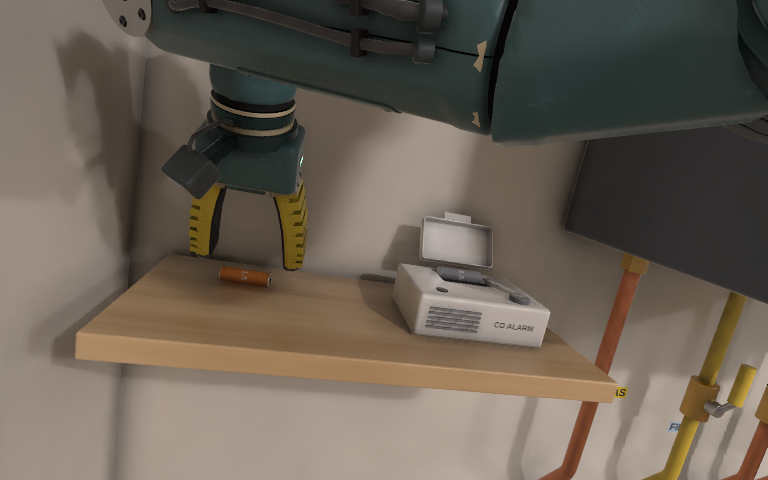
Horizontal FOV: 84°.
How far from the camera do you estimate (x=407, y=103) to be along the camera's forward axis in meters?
0.177

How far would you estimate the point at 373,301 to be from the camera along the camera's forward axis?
448 millimetres

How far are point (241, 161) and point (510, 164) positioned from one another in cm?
32.3

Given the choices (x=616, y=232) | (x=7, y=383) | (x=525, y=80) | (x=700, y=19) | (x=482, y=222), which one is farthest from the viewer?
(x=482, y=222)

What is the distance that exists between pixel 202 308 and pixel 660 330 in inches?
24.09

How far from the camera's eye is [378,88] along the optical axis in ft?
0.578

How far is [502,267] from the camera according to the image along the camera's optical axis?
0.548 meters

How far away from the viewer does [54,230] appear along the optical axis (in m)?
0.312

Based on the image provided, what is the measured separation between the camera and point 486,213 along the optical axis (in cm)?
52.7

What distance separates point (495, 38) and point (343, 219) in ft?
1.217

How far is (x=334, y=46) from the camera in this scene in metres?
0.170

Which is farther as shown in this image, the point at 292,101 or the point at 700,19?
the point at 292,101

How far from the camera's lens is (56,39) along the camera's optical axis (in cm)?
27.9

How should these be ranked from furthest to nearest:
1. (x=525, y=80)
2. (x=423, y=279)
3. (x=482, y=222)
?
(x=482, y=222) > (x=423, y=279) > (x=525, y=80)

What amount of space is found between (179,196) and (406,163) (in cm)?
25.3

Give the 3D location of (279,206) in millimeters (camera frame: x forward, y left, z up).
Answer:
(375, 92, 29)

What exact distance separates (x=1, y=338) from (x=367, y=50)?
0.292 m

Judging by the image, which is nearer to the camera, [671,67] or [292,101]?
[671,67]

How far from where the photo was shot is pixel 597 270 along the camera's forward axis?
0.573 metres

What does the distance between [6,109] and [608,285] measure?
0.636 m

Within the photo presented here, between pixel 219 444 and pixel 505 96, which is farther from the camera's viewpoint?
pixel 219 444

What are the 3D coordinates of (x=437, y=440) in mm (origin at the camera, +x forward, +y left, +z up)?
(592, -74, -278)

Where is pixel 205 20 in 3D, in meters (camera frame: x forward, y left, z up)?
(0.199, 0.083, 0.102)
